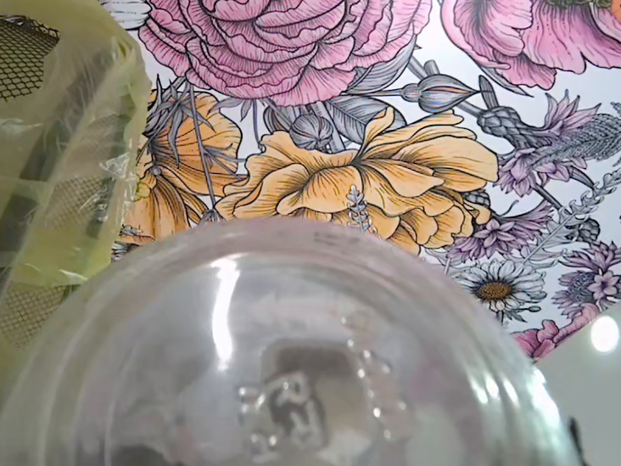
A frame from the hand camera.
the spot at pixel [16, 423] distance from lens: 7.7 cm
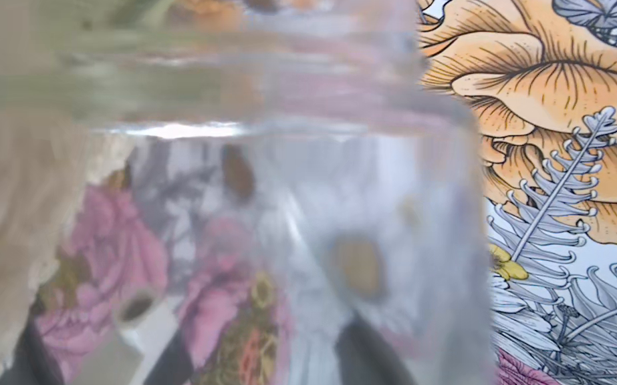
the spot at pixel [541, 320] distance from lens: 73.1 cm
